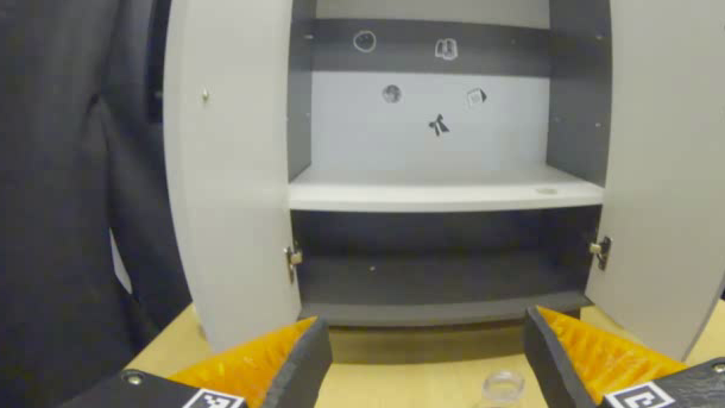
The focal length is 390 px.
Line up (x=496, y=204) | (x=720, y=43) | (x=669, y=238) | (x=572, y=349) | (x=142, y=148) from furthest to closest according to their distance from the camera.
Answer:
(x=142, y=148) > (x=496, y=204) > (x=669, y=238) > (x=720, y=43) > (x=572, y=349)

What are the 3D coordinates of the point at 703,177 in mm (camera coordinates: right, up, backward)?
(353, 8, -282)

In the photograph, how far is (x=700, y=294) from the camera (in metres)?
0.284

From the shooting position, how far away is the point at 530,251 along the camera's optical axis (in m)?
0.744

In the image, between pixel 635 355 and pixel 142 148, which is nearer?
pixel 635 355

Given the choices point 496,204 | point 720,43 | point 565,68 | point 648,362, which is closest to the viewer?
point 648,362

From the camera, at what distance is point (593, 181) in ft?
1.778

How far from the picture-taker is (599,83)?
0.493m

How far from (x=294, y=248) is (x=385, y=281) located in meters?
0.204

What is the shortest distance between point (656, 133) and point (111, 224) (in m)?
1.265

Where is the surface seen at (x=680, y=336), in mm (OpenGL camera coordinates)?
(352, -208, -308)

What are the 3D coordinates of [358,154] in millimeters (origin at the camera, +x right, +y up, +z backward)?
(-9, 114, -767)

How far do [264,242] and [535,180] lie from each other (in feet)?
1.517

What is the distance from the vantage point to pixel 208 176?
0.283 meters

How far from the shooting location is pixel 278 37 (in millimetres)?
412

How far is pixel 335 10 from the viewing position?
26.53 inches

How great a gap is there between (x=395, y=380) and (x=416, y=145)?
509 mm

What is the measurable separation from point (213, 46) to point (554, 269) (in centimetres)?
68.6

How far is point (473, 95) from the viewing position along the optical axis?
717mm

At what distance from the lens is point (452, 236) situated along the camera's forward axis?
2.560ft

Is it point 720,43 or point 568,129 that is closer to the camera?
point 720,43

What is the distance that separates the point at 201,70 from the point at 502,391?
1.376ft

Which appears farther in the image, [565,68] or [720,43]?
[565,68]
